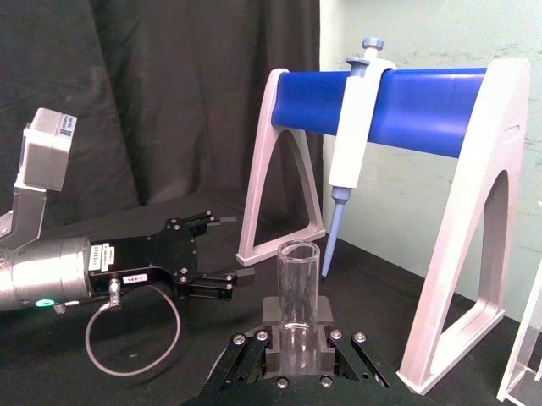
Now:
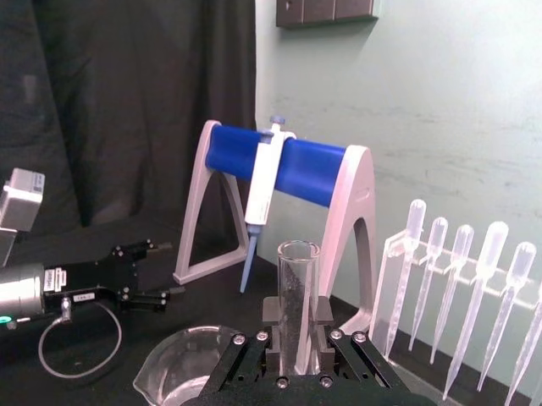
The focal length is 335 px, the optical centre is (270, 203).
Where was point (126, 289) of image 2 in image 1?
[184, 270]
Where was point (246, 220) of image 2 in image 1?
[332, 182]
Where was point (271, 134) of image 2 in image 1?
[366, 63]
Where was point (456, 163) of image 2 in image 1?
out of view
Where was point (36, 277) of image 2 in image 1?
[79, 253]
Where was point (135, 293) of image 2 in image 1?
[195, 276]
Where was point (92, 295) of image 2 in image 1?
[144, 276]
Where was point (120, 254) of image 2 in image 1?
[176, 227]
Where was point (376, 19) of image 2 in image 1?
out of view
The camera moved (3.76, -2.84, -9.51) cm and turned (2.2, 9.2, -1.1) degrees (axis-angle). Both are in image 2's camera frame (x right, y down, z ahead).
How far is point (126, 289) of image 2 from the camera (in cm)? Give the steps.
Match in image 1: (184, 270)
Lens distortion: small
With the camera's turn undone = (184, 270) rotated by (-2.2, -9.2, 1.1) degrees = (121, 285)
Shift in x = 121 - 126 = -5 px, too small to triangulate
Depth ≈ 38.8 cm
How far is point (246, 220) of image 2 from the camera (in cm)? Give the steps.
Match in image 1: (332, 182)
Lens distortion: small
With the camera's turn undone = (332, 182) rotated by (-2.2, -9.2, 1.1) degrees = (278, 196)
Shift in x = 278 - 246 = 32 px
Pixels from centre = 278 - 270 = 8 px
Depth = (focal length * move right - pixels from centre * move ahead) / shift = (335 * 3.76 - 8 * (-9.51)) / 32 = (1259.6 - (-76.08)) / 32 = 1335.68 / 32 = 41.7 cm
